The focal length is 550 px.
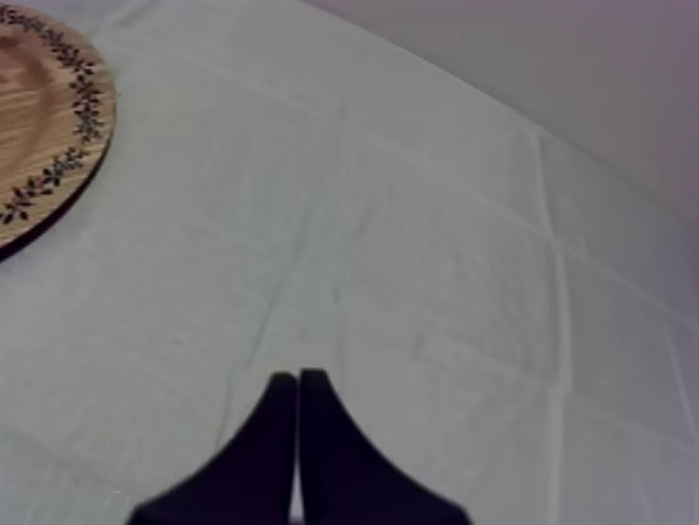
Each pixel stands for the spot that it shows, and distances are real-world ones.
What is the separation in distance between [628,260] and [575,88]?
21.1 cm

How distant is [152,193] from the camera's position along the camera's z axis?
32.5 centimetres

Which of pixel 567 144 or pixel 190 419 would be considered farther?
pixel 567 144

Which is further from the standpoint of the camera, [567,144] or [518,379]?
[567,144]

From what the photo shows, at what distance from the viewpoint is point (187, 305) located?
290mm

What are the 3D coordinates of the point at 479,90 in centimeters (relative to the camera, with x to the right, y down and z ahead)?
(15.1, -19.8, 59.1)

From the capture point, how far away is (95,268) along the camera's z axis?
27.8 centimetres

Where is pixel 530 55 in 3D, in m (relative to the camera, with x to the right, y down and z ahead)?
(0.209, -0.235, 0.563)

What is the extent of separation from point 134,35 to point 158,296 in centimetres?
26.2

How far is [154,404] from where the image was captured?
0.817 feet

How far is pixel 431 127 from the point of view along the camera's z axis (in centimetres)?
50.4

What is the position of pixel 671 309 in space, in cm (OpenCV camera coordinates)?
(35.6, 5.1, 52.0)

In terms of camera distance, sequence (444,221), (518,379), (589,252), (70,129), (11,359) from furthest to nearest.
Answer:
(589,252)
(444,221)
(518,379)
(70,129)
(11,359)

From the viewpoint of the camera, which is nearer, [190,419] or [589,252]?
[190,419]

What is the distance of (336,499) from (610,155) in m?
0.679

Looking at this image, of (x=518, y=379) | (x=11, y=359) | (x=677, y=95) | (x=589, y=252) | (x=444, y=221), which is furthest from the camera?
(x=677, y=95)

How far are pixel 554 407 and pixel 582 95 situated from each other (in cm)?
39.8

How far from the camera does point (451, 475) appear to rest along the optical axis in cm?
29.5

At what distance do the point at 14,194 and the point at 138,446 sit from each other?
164 mm

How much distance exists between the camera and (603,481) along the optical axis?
33.8 centimetres

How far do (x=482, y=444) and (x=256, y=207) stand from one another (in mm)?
211

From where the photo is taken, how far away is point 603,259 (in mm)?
504

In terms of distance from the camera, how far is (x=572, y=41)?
546 mm
